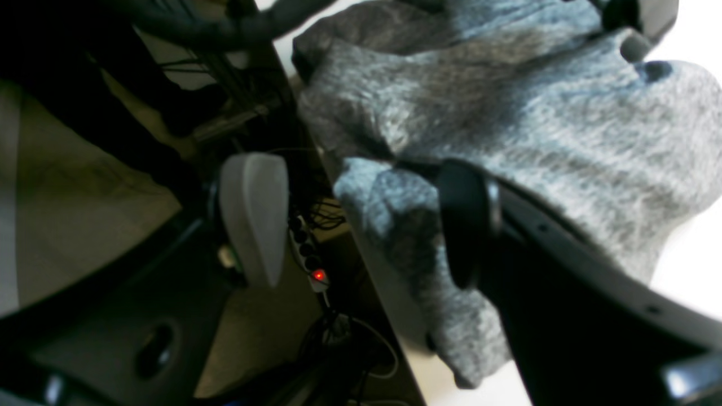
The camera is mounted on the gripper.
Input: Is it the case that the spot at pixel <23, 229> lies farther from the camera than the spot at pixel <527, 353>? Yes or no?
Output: Yes
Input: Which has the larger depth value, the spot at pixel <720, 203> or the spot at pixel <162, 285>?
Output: The spot at pixel <720, 203>
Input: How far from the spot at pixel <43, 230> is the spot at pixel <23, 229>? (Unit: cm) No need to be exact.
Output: Approx. 8 centimeters
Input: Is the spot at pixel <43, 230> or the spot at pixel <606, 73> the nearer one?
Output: The spot at pixel <606, 73>
